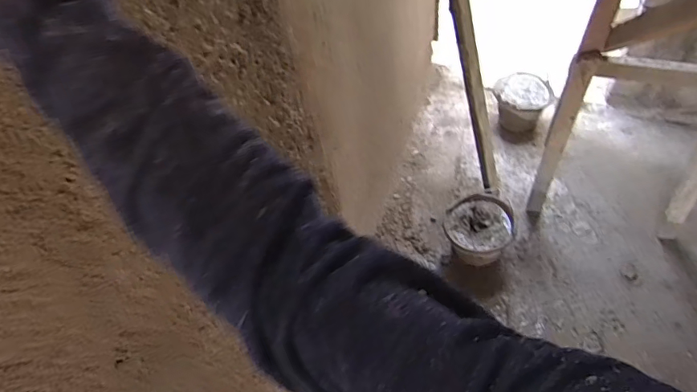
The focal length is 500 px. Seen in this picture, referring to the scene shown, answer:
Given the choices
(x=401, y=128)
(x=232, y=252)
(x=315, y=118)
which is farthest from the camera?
(x=401, y=128)

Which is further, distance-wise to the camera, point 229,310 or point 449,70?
point 449,70

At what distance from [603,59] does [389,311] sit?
1.291m

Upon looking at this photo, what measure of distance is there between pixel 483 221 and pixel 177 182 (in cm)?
145.1

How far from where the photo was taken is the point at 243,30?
0.765 meters

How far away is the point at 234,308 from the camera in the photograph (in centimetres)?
28.2

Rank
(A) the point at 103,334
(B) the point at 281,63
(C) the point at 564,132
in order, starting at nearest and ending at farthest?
(A) the point at 103,334 < (B) the point at 281,63 < (C) the point at 564,132

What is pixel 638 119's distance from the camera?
1.921 metres

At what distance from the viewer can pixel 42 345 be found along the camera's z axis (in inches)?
20.66

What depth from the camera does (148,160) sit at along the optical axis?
0.906 feet

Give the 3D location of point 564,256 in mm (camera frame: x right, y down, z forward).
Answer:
(730, 205, 1639)

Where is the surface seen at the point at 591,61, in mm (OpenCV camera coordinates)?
(632, -349, 1272)

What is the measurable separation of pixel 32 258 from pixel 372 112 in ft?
3.800

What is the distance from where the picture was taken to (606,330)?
1.468m

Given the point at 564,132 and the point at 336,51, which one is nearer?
the point at 336,51

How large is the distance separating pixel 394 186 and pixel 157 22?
1.375 metres

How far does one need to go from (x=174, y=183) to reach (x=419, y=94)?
1.902 metres

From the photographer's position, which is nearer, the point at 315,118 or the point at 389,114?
the point at 315,118

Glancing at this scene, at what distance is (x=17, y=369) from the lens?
0.504m

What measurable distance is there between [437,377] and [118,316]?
0.511 metres

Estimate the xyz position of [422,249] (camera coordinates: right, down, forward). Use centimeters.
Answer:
(26.2, 18.8, 173.2)

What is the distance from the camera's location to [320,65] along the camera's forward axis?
106.6cm

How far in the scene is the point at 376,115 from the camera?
1.594 meters
